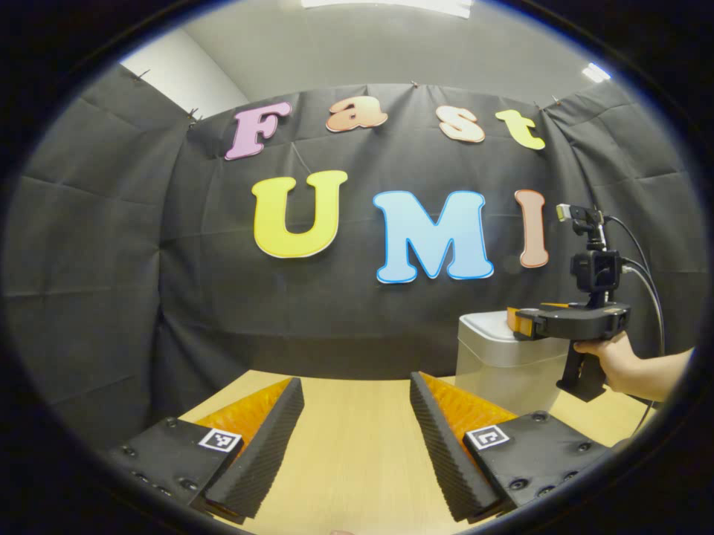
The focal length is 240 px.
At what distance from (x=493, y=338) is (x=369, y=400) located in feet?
1.478

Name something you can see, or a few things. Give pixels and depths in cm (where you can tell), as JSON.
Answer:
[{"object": "garbage bin", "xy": [500, 365], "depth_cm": 28.8}, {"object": "desktop", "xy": [355, 461]}]

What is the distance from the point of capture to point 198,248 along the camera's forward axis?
31.33 inches

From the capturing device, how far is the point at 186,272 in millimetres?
790

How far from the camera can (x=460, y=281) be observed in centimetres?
72.5

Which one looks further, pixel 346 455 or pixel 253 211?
pixel 253 211

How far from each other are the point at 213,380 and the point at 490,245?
1.249 meters

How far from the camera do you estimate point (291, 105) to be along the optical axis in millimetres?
828

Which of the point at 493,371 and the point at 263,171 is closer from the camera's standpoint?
the point at 493,371

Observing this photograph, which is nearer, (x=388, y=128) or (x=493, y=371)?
(x=493, y=371)

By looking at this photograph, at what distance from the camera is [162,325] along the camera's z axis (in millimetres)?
766

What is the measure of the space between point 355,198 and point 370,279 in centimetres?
30.9

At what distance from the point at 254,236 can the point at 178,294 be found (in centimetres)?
45.8

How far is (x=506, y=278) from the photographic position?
28.40 inches

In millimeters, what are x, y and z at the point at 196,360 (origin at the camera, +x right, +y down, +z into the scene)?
(-687, 446, 778)

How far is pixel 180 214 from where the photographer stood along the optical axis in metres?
0.806

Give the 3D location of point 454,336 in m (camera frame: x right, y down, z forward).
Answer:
(0.324, 0.260, 0.716)

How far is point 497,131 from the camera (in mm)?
763
